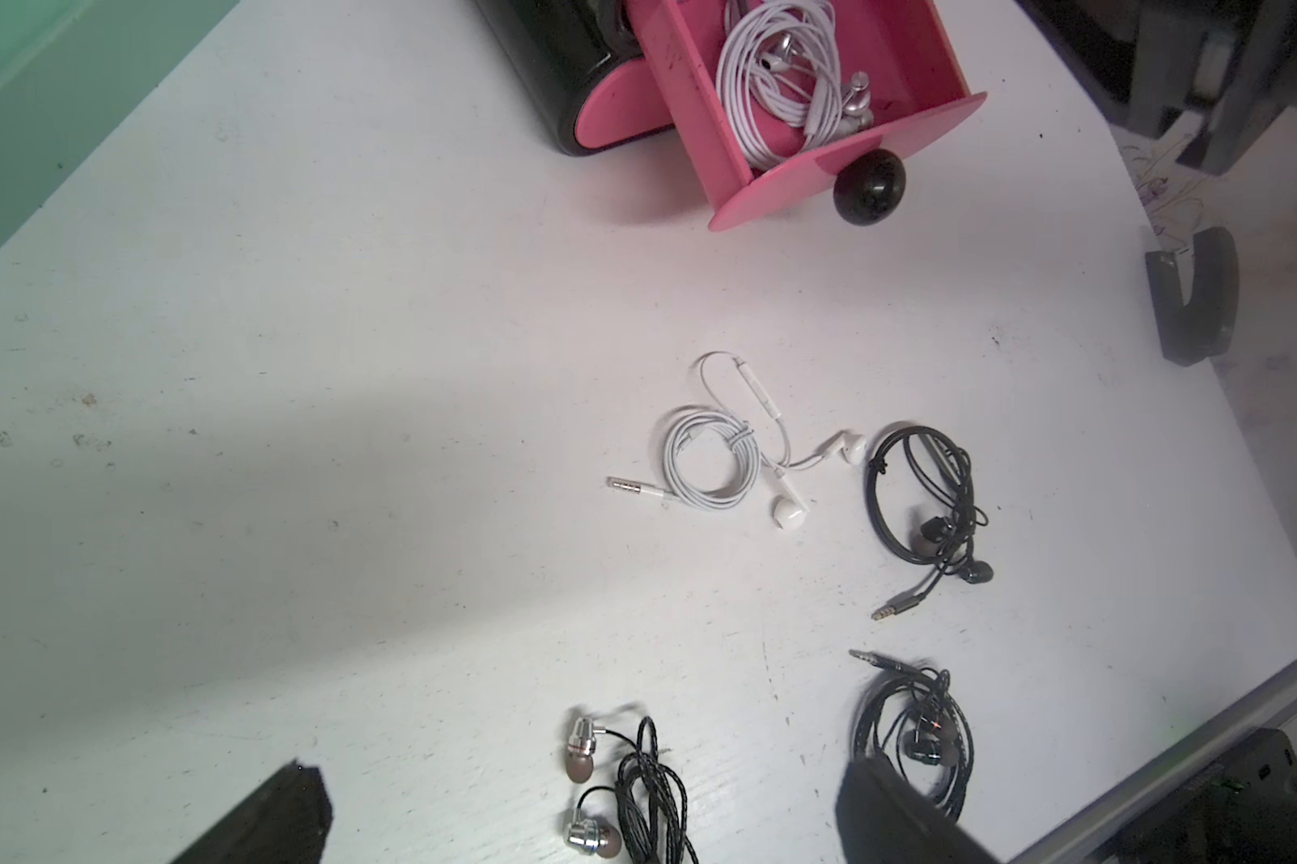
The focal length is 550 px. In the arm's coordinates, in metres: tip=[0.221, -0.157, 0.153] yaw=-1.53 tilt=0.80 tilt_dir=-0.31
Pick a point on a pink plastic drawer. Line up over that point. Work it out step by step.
Pink plastic drawer: pixel (895, 45)
Where the gripper would land: (468, 702)
Error right in the picture ≈ 0.195 m
Error up in the picture ≈ 0.310 m
Picture right, in the arm's axes = (cos(yaw), sin(yaw)) = (cos(-1.53), sin(-1.53)) = (0.041, -0.999)
Picture up, in the arm's axes = (-sin(yaw), cos(yaw)) = (0.999, 0.041)
Move = error right × picture right + error up × picture up = 0.195 × (0.041, -0.999) + 0.310 × (0.999, 0.041) = (0.318, -0.182) m
New position = tip + move = (0.221, -0.157) + (0.318, -0.182) = (0.539, -0.339) m
Length of the move = √(0.318² + (-0.182)²) = 0.366 m
Lined up before the move (within 0.02 m)? 0.366 ≥ 0.02, so no
